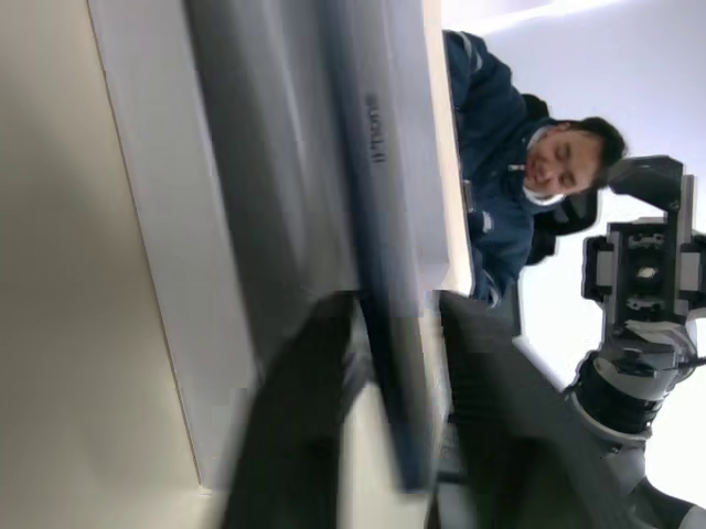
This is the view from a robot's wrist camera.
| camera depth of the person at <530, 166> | 100 centimeters |
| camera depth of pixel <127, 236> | 9 centimeters |
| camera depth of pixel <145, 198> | 9 centimeters |
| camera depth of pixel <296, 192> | 10 centimeters |
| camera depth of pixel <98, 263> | 8 centimeters |
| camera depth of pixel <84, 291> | 8 centimeters |
